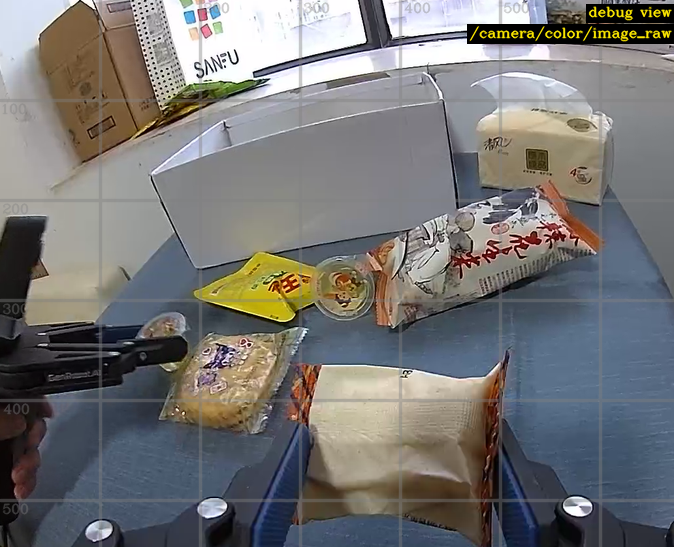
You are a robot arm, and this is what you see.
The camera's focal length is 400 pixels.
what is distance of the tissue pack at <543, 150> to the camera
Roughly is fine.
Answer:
0.34 m
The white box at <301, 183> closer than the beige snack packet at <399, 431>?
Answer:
Nope
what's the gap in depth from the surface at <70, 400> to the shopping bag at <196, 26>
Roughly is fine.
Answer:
0.51 m
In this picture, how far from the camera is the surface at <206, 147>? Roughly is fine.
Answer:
0.48 m
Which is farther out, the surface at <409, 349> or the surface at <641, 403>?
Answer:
The surface at <409, 349>
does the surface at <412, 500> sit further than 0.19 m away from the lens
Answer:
Nope
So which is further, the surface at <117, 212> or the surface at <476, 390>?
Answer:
The surface at <117, 212>
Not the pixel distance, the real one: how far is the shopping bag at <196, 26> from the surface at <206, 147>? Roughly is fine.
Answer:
0.61 m
